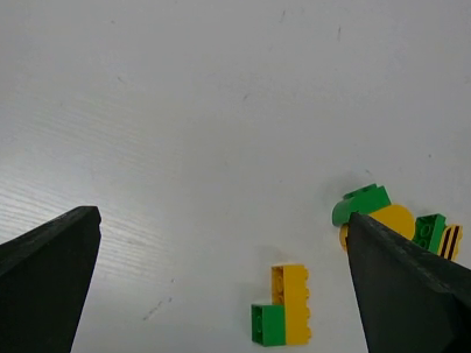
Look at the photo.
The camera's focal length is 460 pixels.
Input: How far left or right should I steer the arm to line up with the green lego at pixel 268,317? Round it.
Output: 3 centimetres to the right
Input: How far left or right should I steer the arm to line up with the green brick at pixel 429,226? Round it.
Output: 19 centimetres to the right
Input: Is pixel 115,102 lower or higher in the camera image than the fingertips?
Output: higher
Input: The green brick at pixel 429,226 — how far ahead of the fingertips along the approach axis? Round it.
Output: 15 centimetres
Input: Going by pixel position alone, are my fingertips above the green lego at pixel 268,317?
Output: yes
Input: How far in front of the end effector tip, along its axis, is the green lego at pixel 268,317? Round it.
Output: 6 centimetres
